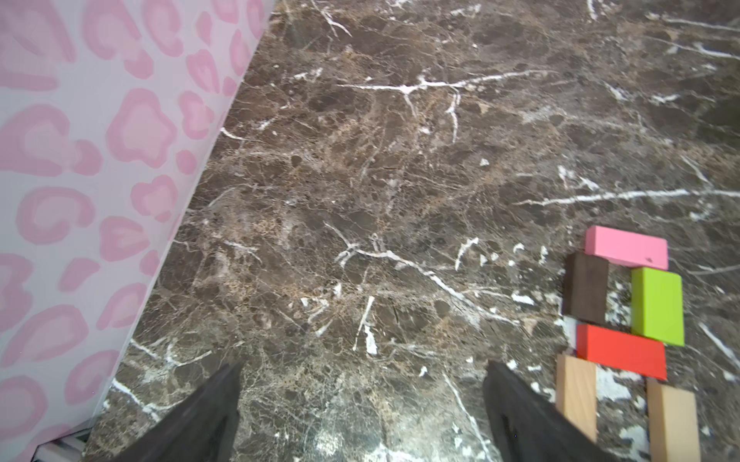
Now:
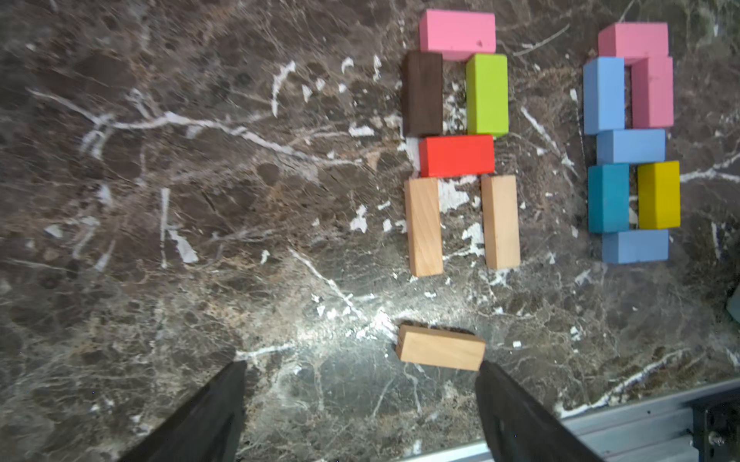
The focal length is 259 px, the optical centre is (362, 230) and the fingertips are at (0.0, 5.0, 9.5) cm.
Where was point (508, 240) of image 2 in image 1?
out of view
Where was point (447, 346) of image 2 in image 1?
out of view
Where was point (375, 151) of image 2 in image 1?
[532, 318]
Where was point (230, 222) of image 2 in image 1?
[405, 335]
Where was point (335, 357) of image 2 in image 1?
out of view
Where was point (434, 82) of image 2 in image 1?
[598, 280]
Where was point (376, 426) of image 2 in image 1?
out of view
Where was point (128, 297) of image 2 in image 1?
[325, 362]
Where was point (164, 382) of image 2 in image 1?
[323, 441]
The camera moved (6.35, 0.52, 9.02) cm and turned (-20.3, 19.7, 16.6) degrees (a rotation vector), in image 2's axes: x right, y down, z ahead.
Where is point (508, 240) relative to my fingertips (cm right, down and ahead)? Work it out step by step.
Match in image 1: out of view, so can't triangulate
Depth by eye: about 22.5 cm
Right of the camera = (x - centre x) * depth / focal length = (508 - 362) * 22.5 / 259 = 12.7 cm
Down from the camera = (y - centre y) * depth / focal length = (240 - 230) * 22.5 / 259 = 0.9 cm
Offset = (right, down, depth) - fingertips = (12.7, 0.9, 22.5) - (0.0, 5.0, 9.5) = (12.7, -4.1, 13.0) cm
Between the fingers? no
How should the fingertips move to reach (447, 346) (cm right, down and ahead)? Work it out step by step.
Match in image 1: out of view, so can't triangulate
Depth by eye: about 21.9 cm
Right of the camera: about 7.2 cm
Down from the camera: about 9.2 cm
Offset = (right, down, depth) - fingertips = (7.2, 9.2, 21.9) - (0.0, 5.0, 9.5) = (7.2, 4.2, 12.4) cm
Between the fingers? no
